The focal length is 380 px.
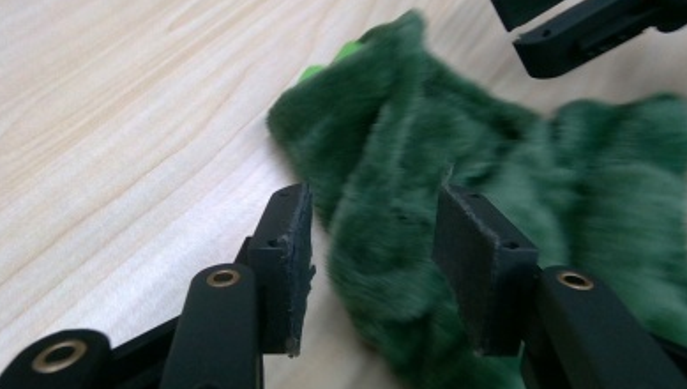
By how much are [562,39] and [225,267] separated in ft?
0.47

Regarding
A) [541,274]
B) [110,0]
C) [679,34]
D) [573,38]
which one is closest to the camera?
[541,274]

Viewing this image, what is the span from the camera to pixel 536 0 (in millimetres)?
168

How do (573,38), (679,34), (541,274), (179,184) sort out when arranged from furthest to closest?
(679,34), (179,184), (573,38), (541,274)

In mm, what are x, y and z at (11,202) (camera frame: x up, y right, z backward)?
(-3, -134, -152)

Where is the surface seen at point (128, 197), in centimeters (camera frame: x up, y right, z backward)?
(-0.1, -9.0, -15.9)

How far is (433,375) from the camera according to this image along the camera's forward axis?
13.5cm

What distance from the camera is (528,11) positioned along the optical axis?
171 mm

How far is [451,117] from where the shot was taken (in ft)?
0.60

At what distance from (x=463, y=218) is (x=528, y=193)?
0.09 meters

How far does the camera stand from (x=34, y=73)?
178 millimetres

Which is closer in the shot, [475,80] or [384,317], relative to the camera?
[384,317]

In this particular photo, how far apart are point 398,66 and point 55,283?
154 mm

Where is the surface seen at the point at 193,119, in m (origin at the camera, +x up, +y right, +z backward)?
(0.035, -0.070, -0.178)

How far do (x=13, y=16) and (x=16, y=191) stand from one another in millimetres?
101

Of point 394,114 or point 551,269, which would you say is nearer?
point 551,269

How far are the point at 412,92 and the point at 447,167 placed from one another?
4.2 cm

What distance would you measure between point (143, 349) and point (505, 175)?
0.15 metres

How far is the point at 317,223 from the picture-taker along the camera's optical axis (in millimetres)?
165

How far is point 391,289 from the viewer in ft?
0.47

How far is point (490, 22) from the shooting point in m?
0.23

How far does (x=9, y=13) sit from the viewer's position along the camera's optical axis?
0.19 meters

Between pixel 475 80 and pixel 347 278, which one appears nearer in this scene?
pixel 347 278
